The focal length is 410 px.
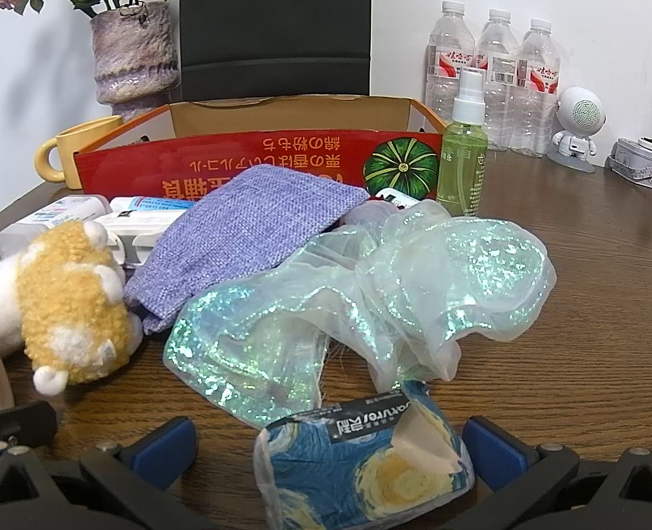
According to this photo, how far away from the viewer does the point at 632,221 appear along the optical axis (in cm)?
36.7

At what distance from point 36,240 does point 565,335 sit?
11.65 inches

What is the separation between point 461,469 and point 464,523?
2.12 inches

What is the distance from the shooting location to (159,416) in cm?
15.4

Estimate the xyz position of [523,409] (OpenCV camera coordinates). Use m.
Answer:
(0.086, 0.061, 0.155)

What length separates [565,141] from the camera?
1.774 ft

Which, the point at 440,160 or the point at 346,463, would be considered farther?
the point at 440,160

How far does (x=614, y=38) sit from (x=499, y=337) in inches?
26.63

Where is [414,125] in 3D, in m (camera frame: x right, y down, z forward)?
(0.103, -0.167, 0.457)

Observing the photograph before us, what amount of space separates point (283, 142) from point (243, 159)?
0.035 meters

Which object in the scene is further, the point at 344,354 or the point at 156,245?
the point at 156,245

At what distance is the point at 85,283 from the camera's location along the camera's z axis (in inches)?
6.09

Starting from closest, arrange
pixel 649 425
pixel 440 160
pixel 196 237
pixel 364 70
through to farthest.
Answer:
pixel 649 425 → pixel 196 237 → pixel 440 160 → pixel 364 70

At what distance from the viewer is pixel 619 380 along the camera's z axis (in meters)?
0.166

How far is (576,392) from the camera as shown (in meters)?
0.162

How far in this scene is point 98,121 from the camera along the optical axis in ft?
1.593

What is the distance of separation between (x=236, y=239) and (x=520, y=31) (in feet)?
1.863

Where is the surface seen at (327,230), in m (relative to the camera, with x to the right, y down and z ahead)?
(0.001, -0.019, 0.221)

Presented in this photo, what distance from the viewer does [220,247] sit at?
207 millimetres

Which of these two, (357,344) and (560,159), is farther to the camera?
(560,159)

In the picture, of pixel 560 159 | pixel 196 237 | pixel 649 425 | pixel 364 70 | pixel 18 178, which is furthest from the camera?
pixel 18 178

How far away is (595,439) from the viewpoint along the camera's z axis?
0.450ft

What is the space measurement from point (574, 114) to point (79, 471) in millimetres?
665
